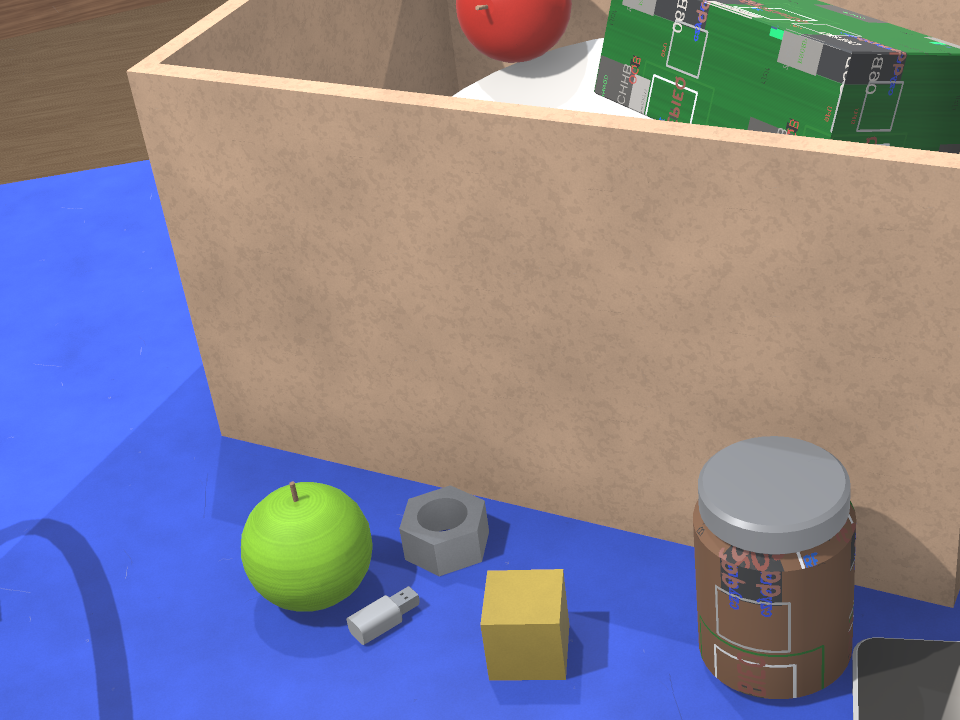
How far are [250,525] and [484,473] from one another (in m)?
0.13

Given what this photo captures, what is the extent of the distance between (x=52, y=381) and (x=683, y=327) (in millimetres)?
429

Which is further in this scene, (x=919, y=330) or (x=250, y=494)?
(x=250, y=494)

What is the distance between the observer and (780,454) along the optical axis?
0.64 meters

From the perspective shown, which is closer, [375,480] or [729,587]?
[729,587]

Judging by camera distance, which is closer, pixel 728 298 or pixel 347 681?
pixel 728 298

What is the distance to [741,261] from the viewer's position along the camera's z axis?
643mm

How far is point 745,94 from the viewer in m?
0.70

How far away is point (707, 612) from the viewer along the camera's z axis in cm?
65.4

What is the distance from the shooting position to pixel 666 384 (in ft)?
2.29

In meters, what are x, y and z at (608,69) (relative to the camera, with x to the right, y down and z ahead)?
(0.064, -0.144, 0.773)

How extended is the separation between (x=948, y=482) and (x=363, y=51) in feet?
1.42

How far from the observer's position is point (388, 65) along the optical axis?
0.94 m

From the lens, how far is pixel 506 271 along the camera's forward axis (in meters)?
0.70

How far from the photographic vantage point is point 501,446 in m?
0.77

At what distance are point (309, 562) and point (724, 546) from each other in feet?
0.64

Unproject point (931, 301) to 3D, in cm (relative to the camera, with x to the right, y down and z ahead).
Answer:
(17.8, -2.3, 61.3)
